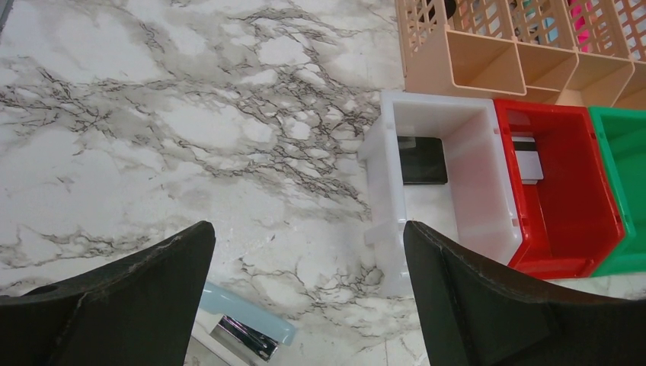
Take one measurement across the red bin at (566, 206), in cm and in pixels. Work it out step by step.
Real size: about 18.1 cm
Edge pixels: (553, 105), (569, 277)
Size in the image = sqrt((569 - 553)^2 + (277 - 105)^2) = 173 px
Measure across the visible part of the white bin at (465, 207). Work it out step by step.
Real size: about 13.2 cm
Edge pixels: (369, 198), (506, 169)
Size in the image = sqrt((506 - 369)^2 + (198 - 169)^2) = 140 px
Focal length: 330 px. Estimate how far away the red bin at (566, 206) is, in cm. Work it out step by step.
Depth = focal length * real size / size in the image = 330 * 18.1 / 173 = 34.5 cm
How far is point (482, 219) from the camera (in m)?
0.326
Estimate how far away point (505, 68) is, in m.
0.349
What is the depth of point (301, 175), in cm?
34.2
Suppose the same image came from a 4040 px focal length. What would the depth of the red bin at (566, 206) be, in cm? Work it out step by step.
Depth = focal length * real size / size in the image = 4040 * 18.1 / 173 = 422.7 cm
